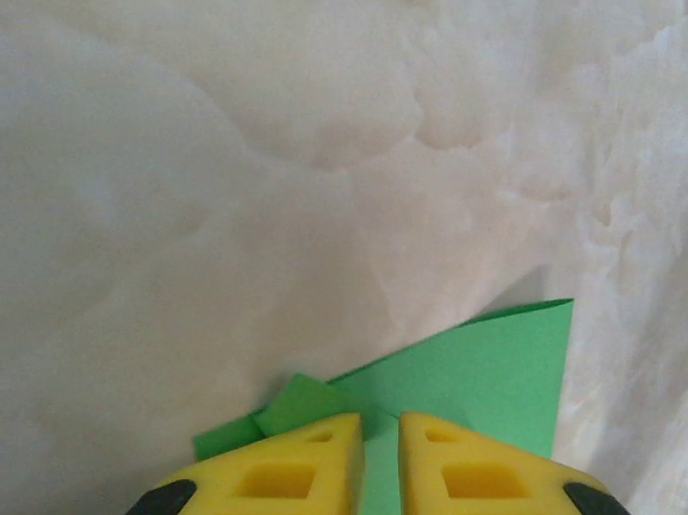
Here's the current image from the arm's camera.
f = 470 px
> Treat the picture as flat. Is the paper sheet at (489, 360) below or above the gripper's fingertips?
In the picture, the paper sheet at (489, 360) is above the gripper's fingertips.
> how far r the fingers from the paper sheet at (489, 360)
Around 3.7 cm to the paper sheet at (489, 360).
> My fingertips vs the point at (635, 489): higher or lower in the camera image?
The fingertips are higher in the camera image.
